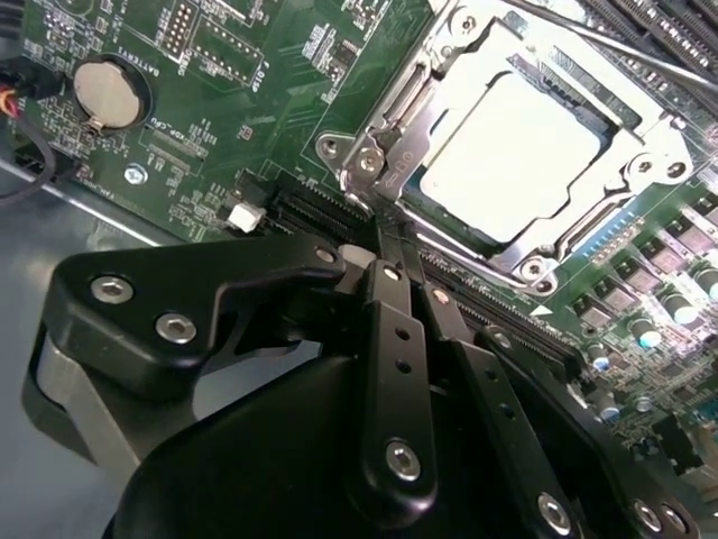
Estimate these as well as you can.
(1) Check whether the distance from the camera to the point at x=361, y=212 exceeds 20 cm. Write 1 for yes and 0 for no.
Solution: 0
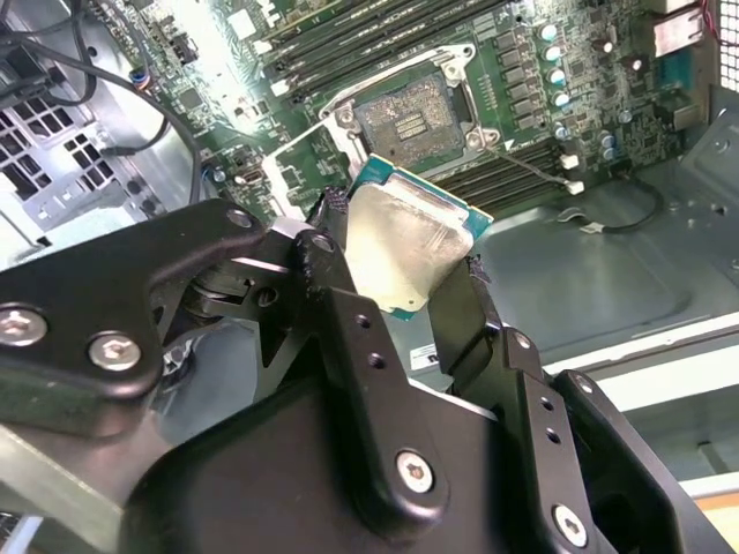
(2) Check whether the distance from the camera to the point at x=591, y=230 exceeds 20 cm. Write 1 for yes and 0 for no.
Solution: 1
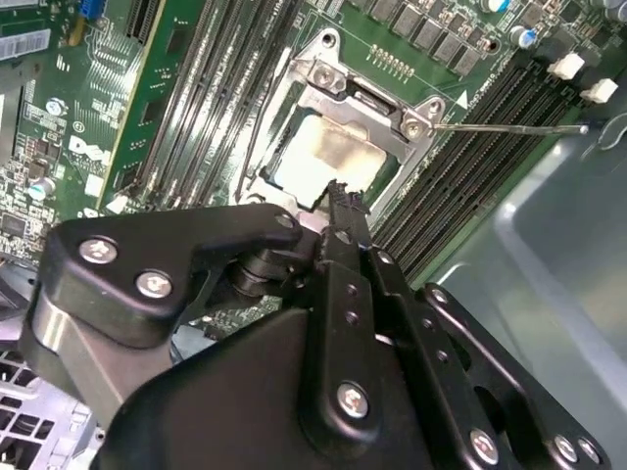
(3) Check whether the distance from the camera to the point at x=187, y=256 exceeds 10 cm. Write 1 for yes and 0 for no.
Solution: 0
